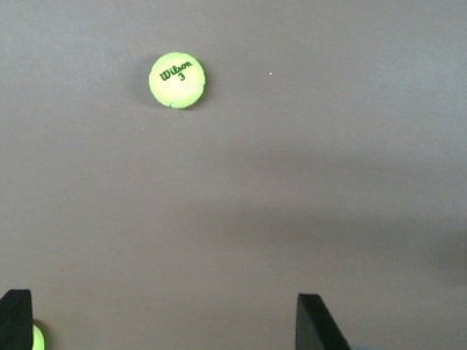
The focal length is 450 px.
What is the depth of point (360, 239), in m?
0.62
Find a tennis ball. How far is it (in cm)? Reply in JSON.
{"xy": [178, 75], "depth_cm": 52.9}
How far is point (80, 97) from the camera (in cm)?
59.3
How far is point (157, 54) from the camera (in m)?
0.59
